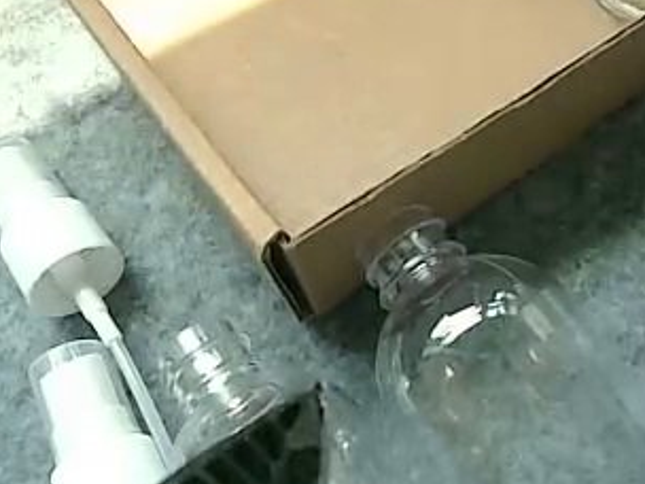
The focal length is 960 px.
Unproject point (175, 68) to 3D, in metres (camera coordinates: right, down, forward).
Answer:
(-0.037, -0.043, 0.244)

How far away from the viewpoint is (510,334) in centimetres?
20.3

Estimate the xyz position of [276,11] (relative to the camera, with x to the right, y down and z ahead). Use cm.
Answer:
(-1.1, -5.8, 24.5)

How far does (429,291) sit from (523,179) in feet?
0.147

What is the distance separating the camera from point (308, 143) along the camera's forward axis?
22.9 cm

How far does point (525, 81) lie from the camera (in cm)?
22.6

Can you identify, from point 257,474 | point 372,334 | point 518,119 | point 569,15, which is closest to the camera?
point 257,474

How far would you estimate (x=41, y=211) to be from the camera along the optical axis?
0.214 metres

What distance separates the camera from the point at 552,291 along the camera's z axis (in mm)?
205

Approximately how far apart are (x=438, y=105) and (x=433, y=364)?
0.063 m

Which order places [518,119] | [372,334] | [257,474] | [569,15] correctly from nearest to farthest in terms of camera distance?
[257,474], [518,119], [372,334], [569,15]

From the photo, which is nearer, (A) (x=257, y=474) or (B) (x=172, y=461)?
(A) (x=257, y=474)

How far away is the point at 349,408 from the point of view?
20.3 cm

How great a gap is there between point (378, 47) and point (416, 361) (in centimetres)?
8.0

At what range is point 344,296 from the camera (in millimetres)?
211

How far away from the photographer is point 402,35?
0.237 meters

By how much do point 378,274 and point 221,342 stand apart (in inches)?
1.71

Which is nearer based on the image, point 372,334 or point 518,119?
point 518,119

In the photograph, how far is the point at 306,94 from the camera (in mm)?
234

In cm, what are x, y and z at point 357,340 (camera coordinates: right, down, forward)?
(0.8, 2.2, 20.8)

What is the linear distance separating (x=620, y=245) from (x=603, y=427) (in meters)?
0.040

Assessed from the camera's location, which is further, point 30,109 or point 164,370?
point 30,109

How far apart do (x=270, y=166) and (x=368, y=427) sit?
0.220ft
